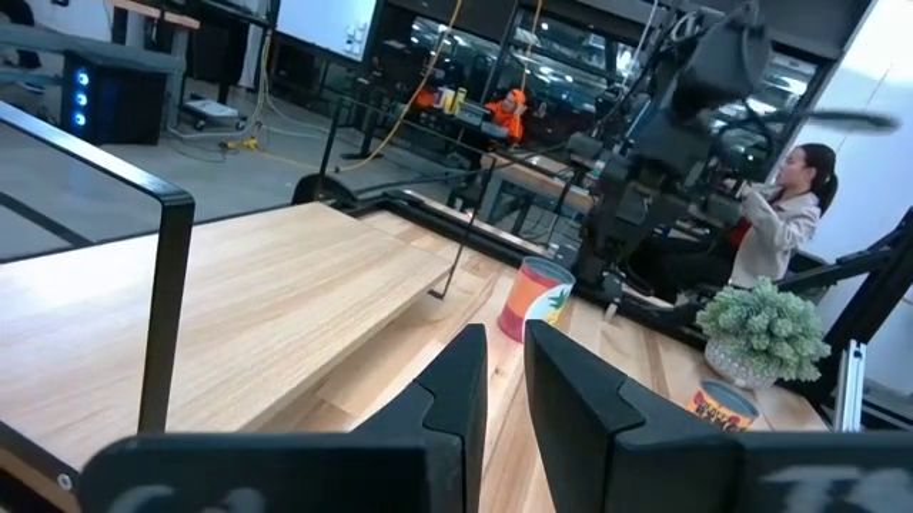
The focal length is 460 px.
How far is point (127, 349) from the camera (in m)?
0.253
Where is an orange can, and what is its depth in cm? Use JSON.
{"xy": [544, 284], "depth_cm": 50.5}
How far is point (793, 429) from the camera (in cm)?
56.8
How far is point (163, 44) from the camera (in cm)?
281.7
